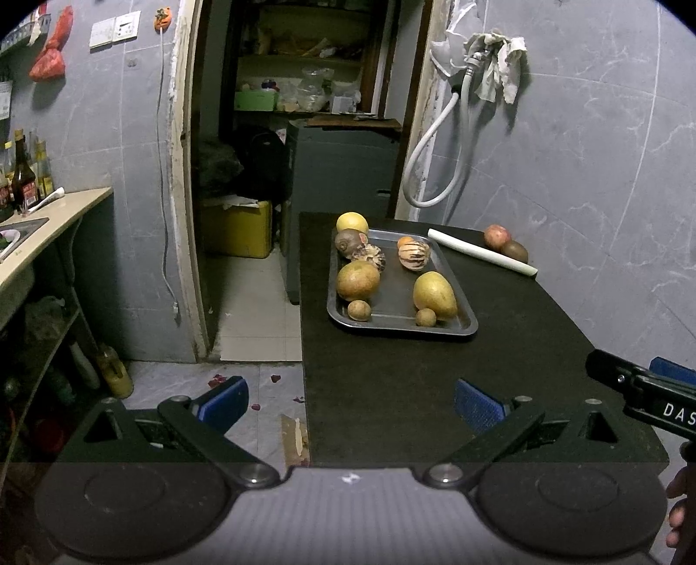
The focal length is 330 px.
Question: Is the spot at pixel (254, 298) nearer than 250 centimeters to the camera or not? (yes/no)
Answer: Yes

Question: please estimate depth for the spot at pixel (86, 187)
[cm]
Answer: ~72.2 centimeters

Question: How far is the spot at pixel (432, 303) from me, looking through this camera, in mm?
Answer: ~416 millimeters

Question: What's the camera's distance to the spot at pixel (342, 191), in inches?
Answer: ~51.7 inches

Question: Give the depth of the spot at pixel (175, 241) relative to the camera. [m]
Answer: ~0.923 meters

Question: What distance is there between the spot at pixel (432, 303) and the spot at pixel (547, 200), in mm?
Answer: ~394 millimeters

